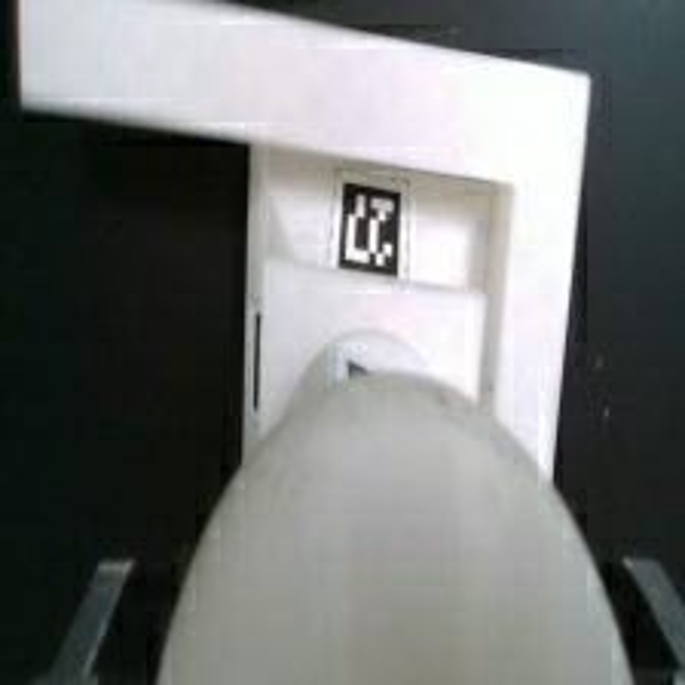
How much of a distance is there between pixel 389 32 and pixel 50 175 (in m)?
0.130

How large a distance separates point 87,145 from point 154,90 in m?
0.049

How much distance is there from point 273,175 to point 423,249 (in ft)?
0.178

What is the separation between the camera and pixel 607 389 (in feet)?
0.619

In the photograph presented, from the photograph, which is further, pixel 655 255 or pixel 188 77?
pixel 655 255

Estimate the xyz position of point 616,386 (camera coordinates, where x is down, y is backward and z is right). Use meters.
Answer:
(0.011, -0.189, 0.104)

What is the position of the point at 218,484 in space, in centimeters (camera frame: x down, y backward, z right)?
(3.4, -19.6, -5.2)

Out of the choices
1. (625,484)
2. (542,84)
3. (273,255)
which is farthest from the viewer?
(625,484)

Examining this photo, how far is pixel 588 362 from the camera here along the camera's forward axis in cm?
18.8

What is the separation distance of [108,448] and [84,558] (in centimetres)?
3.0

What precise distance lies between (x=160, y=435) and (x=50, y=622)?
0.068 meters

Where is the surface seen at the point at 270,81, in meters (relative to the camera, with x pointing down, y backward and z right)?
(-0.044, -0.149, -0.024)

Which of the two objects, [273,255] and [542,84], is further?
[273,255]

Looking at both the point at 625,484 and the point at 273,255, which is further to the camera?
the point at 625,484

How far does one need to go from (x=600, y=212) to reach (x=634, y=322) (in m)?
0.028

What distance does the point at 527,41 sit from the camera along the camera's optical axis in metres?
0.174

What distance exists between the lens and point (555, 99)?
14.9 cm

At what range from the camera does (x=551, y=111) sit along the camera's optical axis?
149 mm

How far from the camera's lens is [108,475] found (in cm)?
19.6

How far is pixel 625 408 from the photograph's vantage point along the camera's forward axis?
0.190m

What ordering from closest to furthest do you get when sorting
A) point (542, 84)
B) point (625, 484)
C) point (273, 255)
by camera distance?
point (542, 84), point (273, 255), point (625, 484)

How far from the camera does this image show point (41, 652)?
205 millimetres

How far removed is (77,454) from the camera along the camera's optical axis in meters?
0.195
